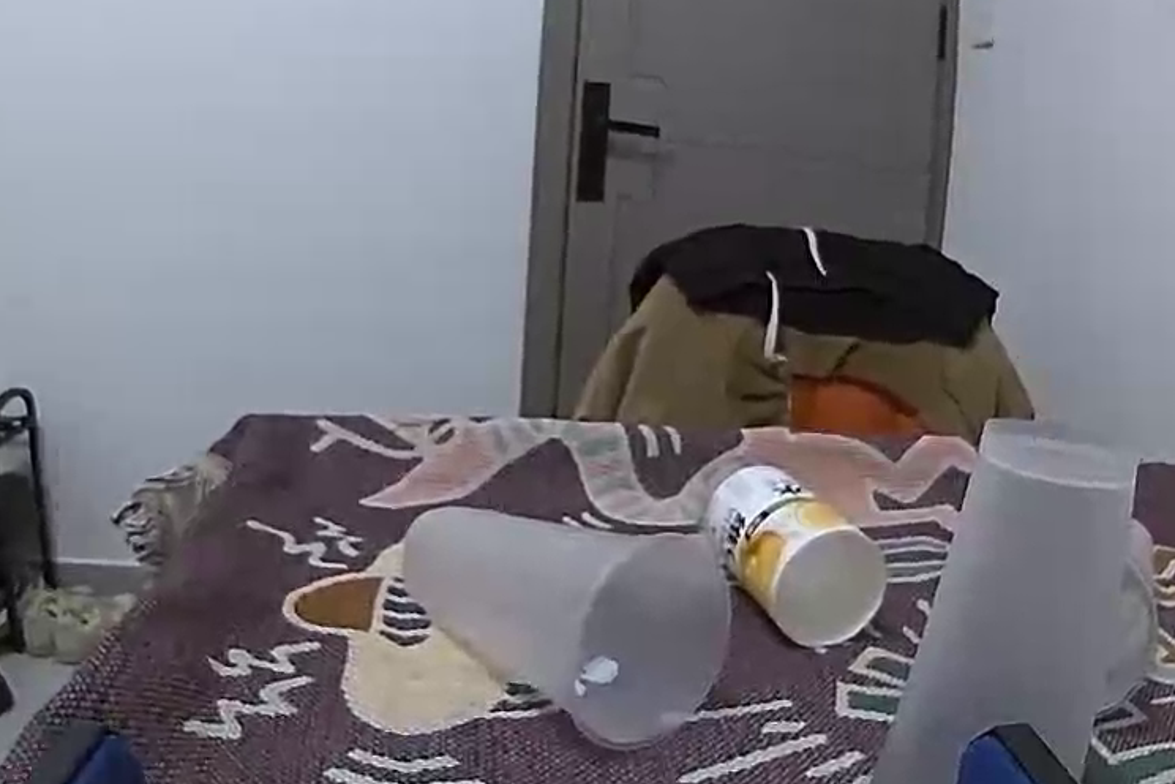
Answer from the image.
Operator: At which pixel can you see a yellow-labelled cup, and how far away, in mm?
Robot: (792, 550), 454 millimetres
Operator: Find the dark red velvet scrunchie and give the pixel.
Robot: not found
